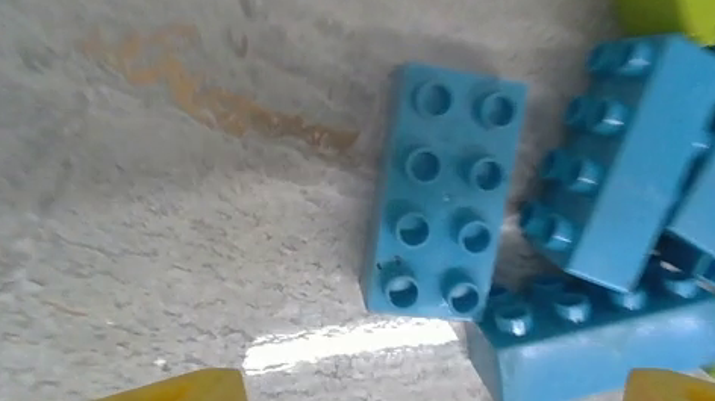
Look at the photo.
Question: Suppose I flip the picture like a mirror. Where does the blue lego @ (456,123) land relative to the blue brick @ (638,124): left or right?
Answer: right

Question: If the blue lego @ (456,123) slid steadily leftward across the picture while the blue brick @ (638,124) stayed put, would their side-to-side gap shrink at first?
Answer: no

